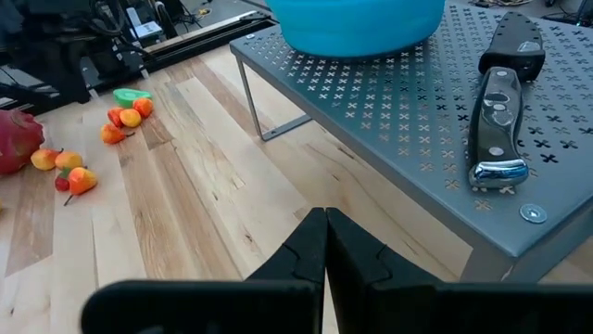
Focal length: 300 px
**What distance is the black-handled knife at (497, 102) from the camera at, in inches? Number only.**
6.3

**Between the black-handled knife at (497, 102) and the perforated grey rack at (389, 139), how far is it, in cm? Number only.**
5.9

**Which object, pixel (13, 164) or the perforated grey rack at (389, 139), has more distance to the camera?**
pixel (13, 164)

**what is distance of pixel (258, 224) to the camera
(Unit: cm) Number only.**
31.5

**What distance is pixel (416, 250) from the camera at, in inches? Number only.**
10.5

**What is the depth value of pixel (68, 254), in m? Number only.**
0.324

